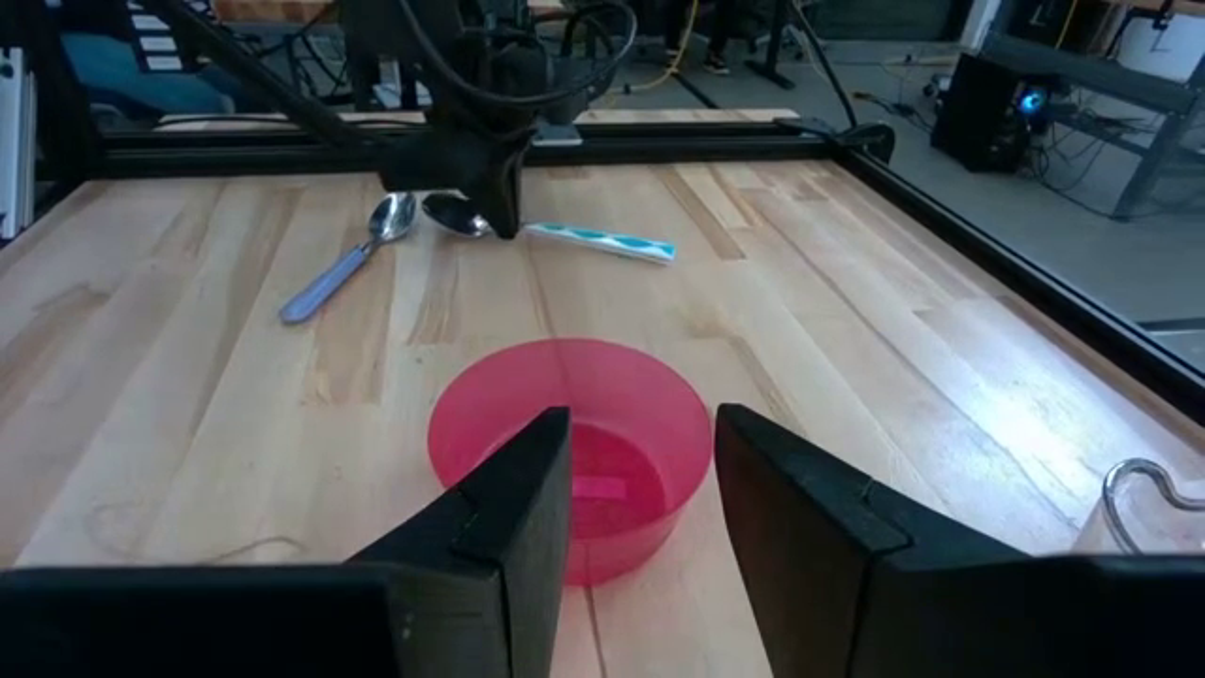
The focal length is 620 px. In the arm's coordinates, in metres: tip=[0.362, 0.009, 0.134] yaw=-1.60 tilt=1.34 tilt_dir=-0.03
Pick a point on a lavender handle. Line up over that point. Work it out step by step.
Lavender handle: pixel (339, 274)
Where the gripper would land: below the picture
Error right in the picture ~ -0.189 m
Error up in the picture ~ 0.289 m
Picture right, in the arm's axes = (cos(yaw), sin(yaw)) = (cos(-1.60), sin(-1.60)) = (-0.029, -1.000)
Picture up, in the arm's axes = (-sin(yaw), cos(yaw)) = (1.000, -0.029)
Move = error right * picture right + error up * picture up = -0.189 * (-0.029, -1.000) + 0.289 * (1.000, -0.029) = (0.294, 0.181) m
Goal = tip + move = (0.362, 0.009) + (0.294, 0.181) = (0.656, 0.190) m
Length of the move = sqrt(0.294**2 + 0.181**2) = 0.345 m
Lined up already (within 0.02 m)? 0.345 >= 0.02, so no
